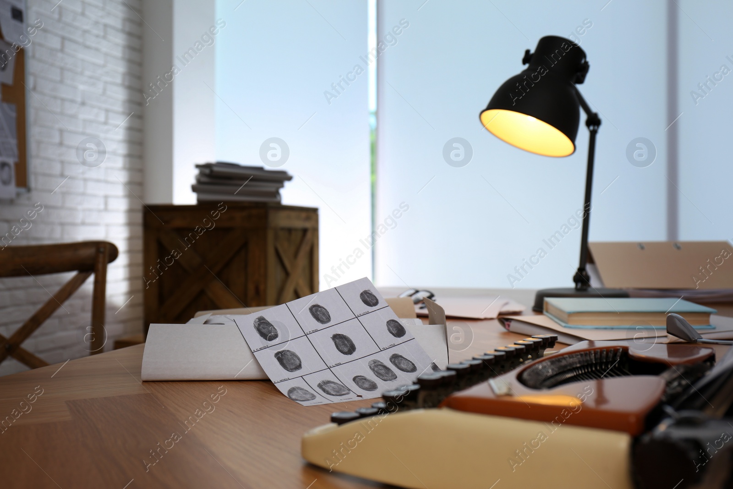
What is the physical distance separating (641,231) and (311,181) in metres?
1.97

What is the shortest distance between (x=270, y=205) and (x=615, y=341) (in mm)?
1664

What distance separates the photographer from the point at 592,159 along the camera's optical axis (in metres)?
1.32

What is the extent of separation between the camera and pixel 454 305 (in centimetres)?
119

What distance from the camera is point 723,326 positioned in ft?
2.72

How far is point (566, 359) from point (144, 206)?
208cm

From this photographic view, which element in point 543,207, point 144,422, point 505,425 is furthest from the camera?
point 543,207

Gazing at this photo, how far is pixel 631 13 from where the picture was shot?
2.86 metres

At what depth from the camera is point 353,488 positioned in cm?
31

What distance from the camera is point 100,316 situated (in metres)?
1.37

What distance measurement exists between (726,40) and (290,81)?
2.44 metres

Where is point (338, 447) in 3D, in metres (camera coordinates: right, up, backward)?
(-0.02, -0.13, -0.33)

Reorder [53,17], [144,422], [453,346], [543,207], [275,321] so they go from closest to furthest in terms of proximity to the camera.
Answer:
1. [144,422]
2. [275,321]
3. [453,346]
4. [53,17]
5. [543,207]

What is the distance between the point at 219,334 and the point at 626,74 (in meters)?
3.00

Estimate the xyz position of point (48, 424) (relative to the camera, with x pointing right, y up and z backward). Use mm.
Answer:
(-268, -152, -433)

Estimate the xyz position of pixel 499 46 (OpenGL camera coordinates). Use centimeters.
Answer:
(79, 118, -305)

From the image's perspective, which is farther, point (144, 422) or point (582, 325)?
point (582, 325)

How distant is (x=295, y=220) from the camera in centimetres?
225

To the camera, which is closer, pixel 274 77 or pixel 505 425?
pixel 505 425

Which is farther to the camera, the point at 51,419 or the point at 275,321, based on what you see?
the point at 275,321

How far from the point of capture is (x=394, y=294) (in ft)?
4.64

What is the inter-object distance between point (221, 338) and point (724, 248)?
5.05 feet

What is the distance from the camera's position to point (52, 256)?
1.28m
